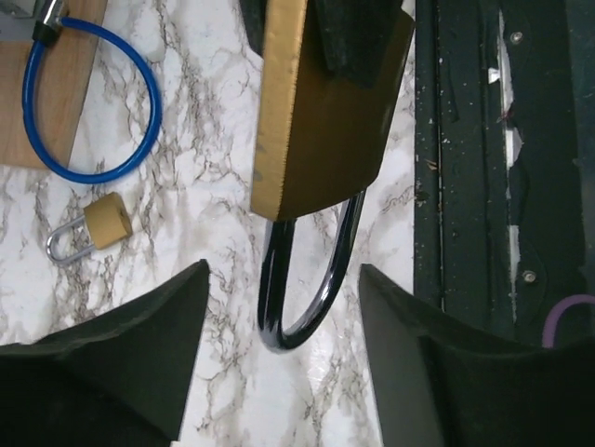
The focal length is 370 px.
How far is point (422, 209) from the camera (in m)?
0.372
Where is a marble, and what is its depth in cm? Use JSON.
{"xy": [309, 396], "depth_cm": 37.0}
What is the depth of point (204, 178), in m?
0.424
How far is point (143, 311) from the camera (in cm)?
9.3
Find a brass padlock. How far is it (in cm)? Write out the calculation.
Position in the image: (106, 219)
Edges: (79, 216), (95, 250)
Size in pixels = sqrt((95 - 79)**2 + (250 - 216)**2) = 38 px
Real size ~ 4.8 cm
Depth = focal length * real size / size in pixels = 370 * 4.8 / 38 = 46.7 cm
